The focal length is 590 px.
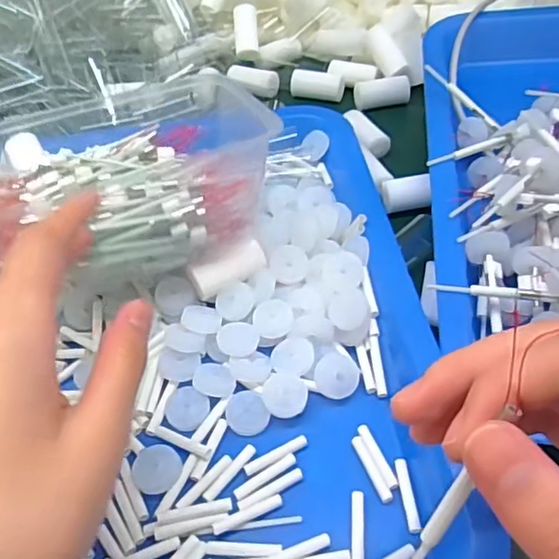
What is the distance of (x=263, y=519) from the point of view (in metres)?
0.24

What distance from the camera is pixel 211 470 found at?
0.841 feet

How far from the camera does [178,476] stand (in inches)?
10.08

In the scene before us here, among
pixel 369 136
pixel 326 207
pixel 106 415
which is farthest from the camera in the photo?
pixel 369 136

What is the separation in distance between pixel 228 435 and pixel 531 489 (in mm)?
166

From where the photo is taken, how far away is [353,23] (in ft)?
1.61

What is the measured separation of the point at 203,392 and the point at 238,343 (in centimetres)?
3.0

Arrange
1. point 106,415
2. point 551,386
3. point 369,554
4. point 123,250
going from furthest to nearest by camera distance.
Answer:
point 123,250
point 369,554
point 106,415
point 551,386

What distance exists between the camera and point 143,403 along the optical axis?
0.28 m

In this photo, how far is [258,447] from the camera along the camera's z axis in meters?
0.26

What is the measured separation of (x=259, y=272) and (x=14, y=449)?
17.8 cm

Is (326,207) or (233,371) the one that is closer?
(233,371)

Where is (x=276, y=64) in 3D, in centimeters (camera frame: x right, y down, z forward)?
(-0.3, -18.8, 51.7)

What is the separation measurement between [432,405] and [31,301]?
0.12 meters

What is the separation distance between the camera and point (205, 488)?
0.826 ft

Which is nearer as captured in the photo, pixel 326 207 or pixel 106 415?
pixel 106 415

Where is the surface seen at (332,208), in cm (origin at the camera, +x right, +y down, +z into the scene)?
(3.0, -4.1, 34.2)

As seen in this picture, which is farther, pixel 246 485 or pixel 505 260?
pixel 505 260

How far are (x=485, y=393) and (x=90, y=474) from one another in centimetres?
11.1

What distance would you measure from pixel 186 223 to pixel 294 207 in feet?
0.29

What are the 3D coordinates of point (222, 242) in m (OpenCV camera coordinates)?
(-0.030, -0.019, 0.306)

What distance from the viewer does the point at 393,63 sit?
45.6 cm

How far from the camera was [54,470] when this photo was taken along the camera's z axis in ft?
0.53
